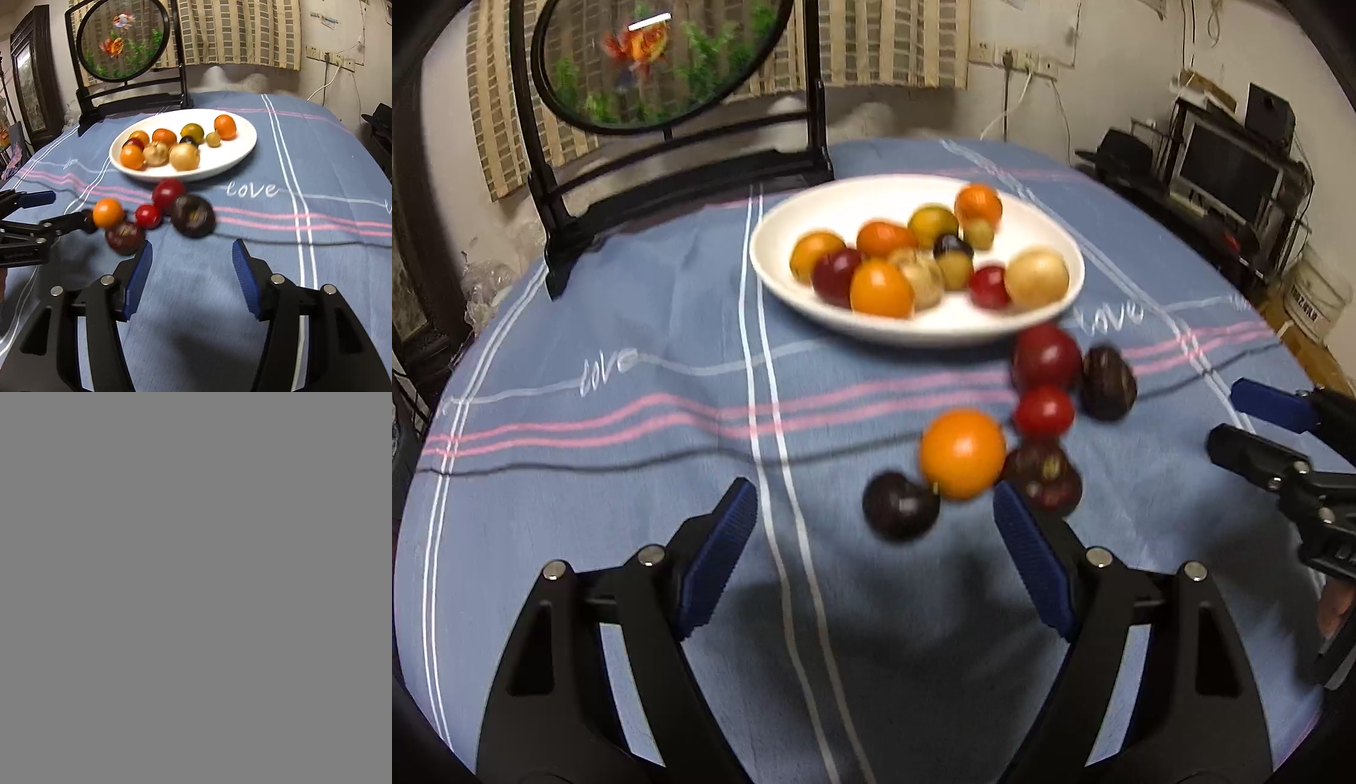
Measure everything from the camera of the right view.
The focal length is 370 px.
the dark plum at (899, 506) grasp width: 3.1 cm
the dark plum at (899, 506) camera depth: 13.7 cm
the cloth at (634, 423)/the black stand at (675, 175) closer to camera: the cloth
